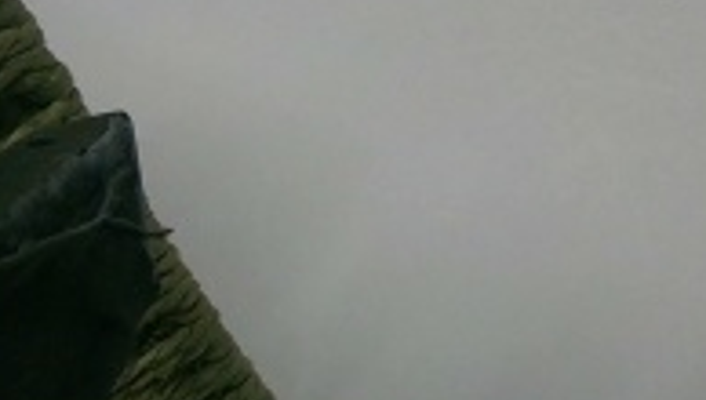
Depth to the spot at column 489, row 289, please.
A: 17.8 cm
B: 10.4 cm
Answer:
A
Work out how far the spot at column 245, row 205 is from the camera's viewpoint.
A: 22.0 cm
B: 41.1 cm
Answer:
A
Please report the distance between the lens and the spot at column 605, row 12.
A: 65.9 cm
B: 24.6 cm
C: 40.2 cm
Answer:
B
farther from camera: the spot at column 191, row 45 or the spot at column 649, row 60?
A: the spot at column 191, row 45
B: the spot at column 649, row 60
Answer:
A
What's the distance to the spot at column 223, row 96 from the camera position?
A: 53.2 cm
B: 26.2 cm
Answer:
B
